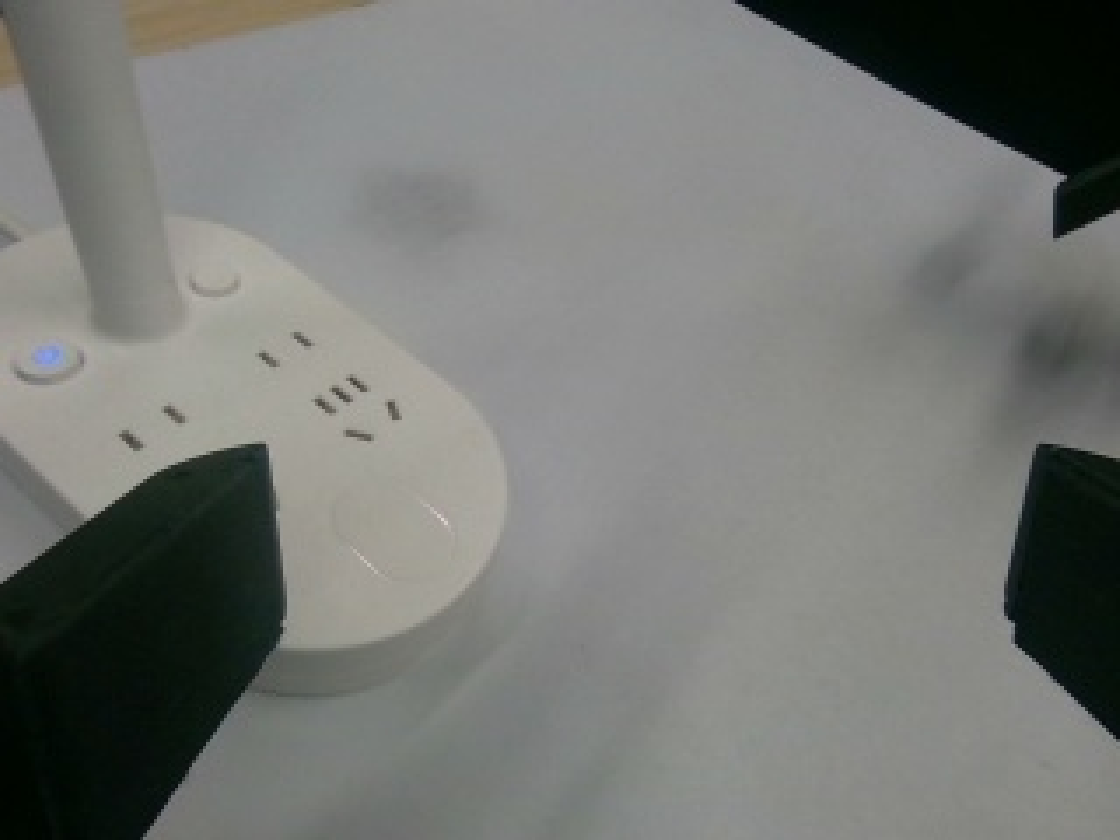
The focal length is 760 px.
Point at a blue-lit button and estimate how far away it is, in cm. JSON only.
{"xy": [47, 362], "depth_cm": 20.4}
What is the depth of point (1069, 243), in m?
0.47
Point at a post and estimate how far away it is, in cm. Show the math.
Position in the image: (96, 159)
Edge pixels: (55, 176), (148, 147)
Apparent span = √((148 − 55)² + (176 − 147)²) = 97 px
Real span ≈ 2.3 cm
Depth = focal length × real span ÷ apparent span = 760 × 2.3 ÷ 97 = 18.0 cm
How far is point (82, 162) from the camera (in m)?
0.17
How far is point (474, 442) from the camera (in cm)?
22.2
